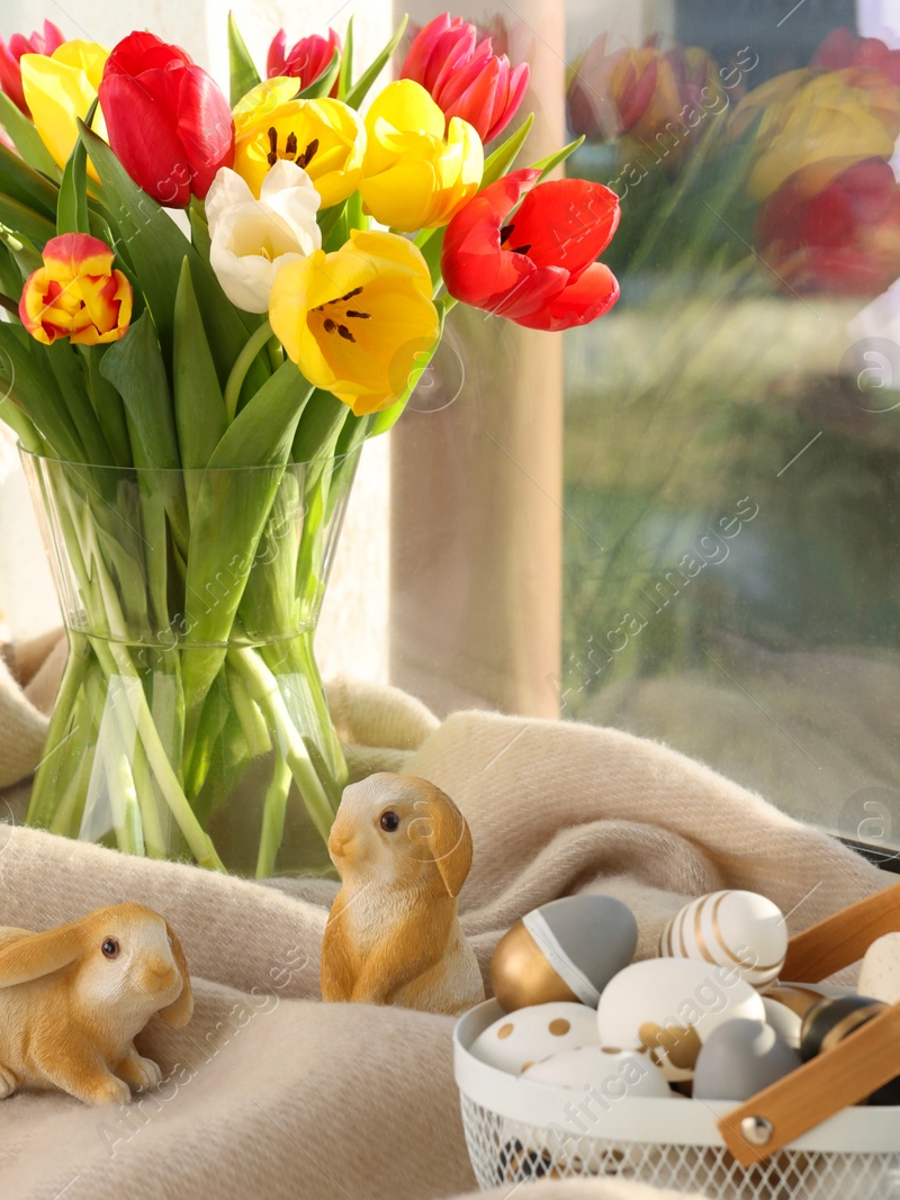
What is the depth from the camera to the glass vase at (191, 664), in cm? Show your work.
Edge pixels: (215, 467), (215, 870)
Real size across the view: about 18.7 cm
Size in the image = 870 - 467 = 403 px
Focal length: about 4410 px
Depth = focal length * real size / size in the image = 4410 * 18.7 / 403 = 204.6 cm
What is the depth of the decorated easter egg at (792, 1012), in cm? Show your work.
Edge pixels: (815, 989), (787, 1044)
Real size across the view: about 2.4 cm
Size in the image = sqrt((815 - 787)^2 + (1044 - 989)^2) = 62 px
Depth = focal length * real size / size in the image = 4410 * 2.4 / 62 = 170.7 cm
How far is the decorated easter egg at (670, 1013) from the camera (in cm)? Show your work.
Edge pixels: (597, 1018), (764, 1018)
Real size across the view: about 6.4 cm
Size in the image = 764 - 597 = 167 px
Depth = focal length * real size / size in the image = 4410 * 6.4 / 167 = 169.0 cm
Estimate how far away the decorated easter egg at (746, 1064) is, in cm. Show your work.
Edge pixels: (696, 1060), (800, 1060)
Real size across the view: about 3.9 cm
Size in the image = 800 - 696 = 104 px
Depth = focal length * real size / size in the image = 4410 * 3.9 / 104 = 165.4 cm
